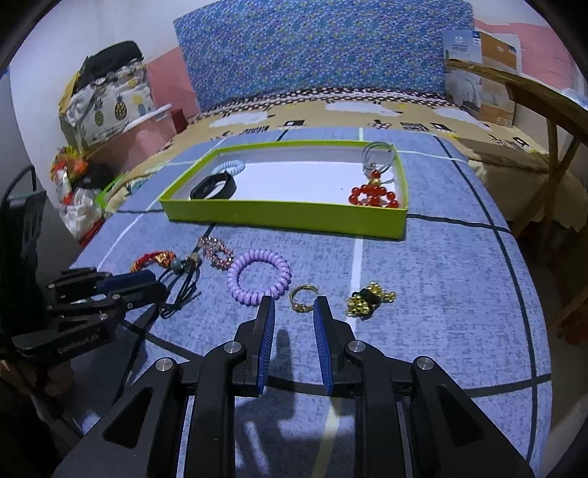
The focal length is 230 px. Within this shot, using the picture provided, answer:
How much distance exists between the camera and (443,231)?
182mm

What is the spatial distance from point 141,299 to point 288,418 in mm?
137

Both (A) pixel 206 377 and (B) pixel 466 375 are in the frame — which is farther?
(B) pixel 466 375

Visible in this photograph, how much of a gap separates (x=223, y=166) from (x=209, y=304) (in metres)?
0.255

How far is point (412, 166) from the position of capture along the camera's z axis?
27.3 centimetres

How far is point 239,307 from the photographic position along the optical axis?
16.3 cm

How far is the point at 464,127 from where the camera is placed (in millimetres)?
615

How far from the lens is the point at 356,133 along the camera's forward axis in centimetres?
37.5

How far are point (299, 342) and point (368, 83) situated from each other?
4.863ft

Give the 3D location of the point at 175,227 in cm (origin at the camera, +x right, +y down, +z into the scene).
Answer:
(-14.5, -2.4, 25.3)

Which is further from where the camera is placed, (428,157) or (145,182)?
(145,182)

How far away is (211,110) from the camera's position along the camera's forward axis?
1251mm

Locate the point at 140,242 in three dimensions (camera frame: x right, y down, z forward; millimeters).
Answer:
(-197, -6, 245)

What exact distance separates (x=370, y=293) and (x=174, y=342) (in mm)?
149

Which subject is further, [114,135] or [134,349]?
[114,135]

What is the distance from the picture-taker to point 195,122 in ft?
3.604

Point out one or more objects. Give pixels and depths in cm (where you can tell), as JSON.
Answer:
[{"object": "gold ring", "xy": [303, 298]}, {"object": "gold-and-black trinket", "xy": [369, 299], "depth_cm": 14.2}, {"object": "counter", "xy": [441, 279], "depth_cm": 14.9}, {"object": "black band", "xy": [214, 186]}, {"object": "green tray", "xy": [286, 217], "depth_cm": 20.4}, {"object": "purple coil band", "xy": [259, 277]}]

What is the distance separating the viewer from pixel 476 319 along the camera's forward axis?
0.119 meters
